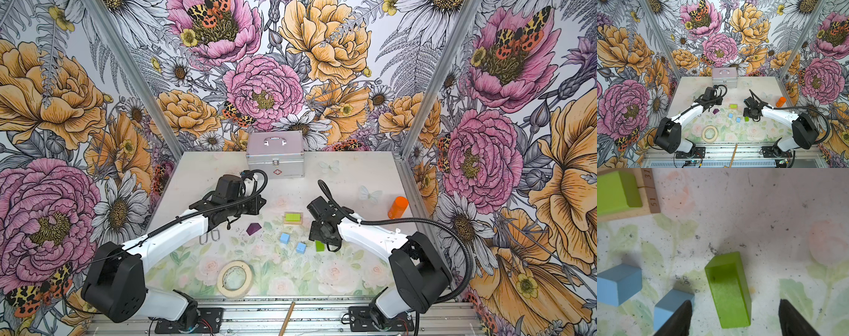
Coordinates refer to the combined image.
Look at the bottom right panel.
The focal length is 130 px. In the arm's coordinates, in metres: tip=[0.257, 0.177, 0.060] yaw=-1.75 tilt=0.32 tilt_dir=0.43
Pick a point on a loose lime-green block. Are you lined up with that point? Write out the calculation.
Loose lime-green block: at (728, 291)
Going straight down, the gripper lands at: (738, 291)
Gap right in the image ≈ -0.008 m
Gap up in the image ≈ 0.000 m
Image right, in the arm's axes = (cos(yaw), sin(yaw)) = (cos(-1.75), sin(-1.75)) = (-0.178, -0.984)
Image up, in the arm's axes = (-sin(yaw), cos(yaw)) = (0.984, -0.178)
Move = gap right · image right + gap up · image up = -0.008 · (-0.178, -0.984) + 0.000 · (0.984, -0.178) = (0.001, 0.008) m
Target = tip + move = (0.257, 0.177) + (0.001, 0.008) = (0.258, 0.185) m
Length of the move = √(0.001² + 0.008²) = 0.008 m
Lined up (within 0.02 m)? 0.008 < 0.02, so yes
